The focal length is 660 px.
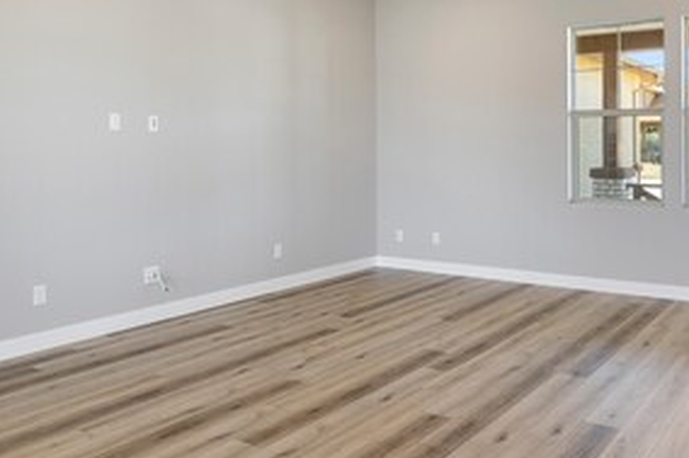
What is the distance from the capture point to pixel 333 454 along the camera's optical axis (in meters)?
2.85

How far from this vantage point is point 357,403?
133 inches

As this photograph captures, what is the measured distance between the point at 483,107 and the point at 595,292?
6.62ft

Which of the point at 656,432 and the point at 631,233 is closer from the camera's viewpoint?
the point at 656,432

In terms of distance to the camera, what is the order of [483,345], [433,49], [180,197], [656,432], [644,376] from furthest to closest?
[433,49]
[180,197]
[483,345]
[644,376]
[656,432]

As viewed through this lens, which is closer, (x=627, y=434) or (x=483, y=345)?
(x=627, y=434)

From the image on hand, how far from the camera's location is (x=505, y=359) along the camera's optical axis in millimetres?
3893

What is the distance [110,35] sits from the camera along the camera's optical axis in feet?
15.6

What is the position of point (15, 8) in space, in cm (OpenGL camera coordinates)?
(-193, 135, -430)

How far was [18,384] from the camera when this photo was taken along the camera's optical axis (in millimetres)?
3989

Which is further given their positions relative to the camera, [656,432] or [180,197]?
[180,197]

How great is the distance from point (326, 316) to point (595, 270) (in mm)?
2367

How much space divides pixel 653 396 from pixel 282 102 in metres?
4.00

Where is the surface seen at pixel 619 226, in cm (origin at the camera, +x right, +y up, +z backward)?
(238, 2, -537)

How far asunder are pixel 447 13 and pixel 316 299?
303 centimetres

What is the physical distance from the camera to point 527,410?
3135 millimetres

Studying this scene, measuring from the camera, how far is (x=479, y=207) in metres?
6.28

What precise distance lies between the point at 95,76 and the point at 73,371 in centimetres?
190

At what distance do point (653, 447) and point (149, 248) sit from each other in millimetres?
3681

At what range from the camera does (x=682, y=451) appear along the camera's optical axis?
2612mm

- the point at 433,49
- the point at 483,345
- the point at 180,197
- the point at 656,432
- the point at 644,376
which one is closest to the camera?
the point at 656,432

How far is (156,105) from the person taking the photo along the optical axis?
5040mm

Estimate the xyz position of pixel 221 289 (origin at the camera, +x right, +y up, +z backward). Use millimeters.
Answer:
(-923, -460, -5622)
